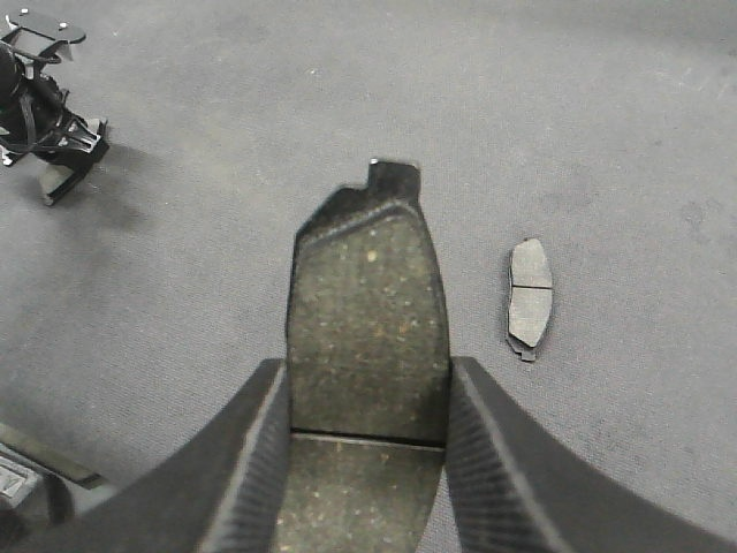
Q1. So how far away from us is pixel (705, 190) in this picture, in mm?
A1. 525 millimeters

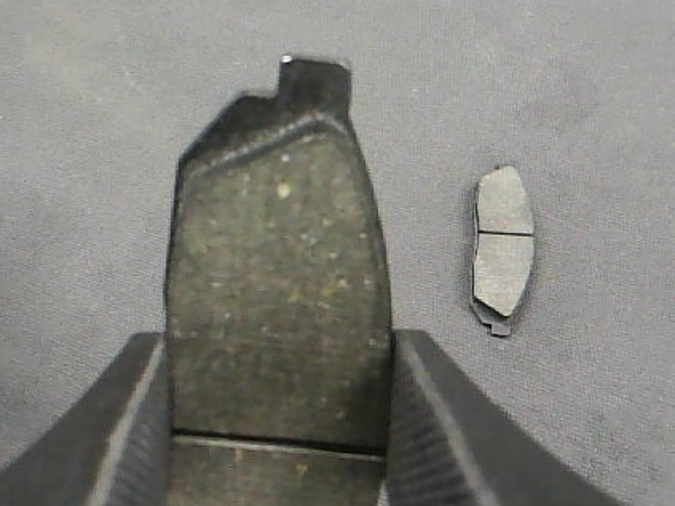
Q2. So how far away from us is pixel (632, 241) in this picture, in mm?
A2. 500 millimeters

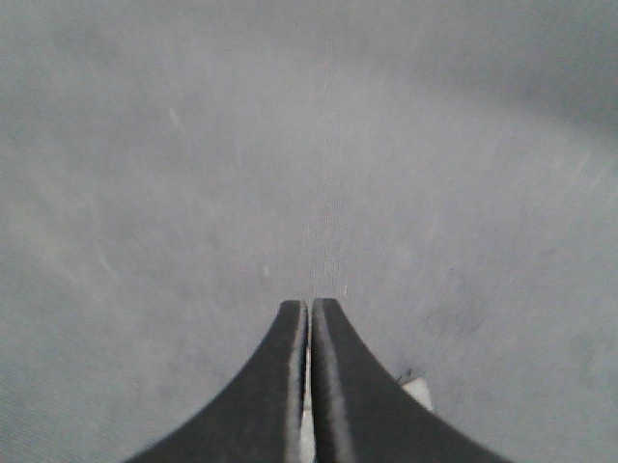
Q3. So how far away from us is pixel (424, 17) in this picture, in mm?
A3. 537 millimeters

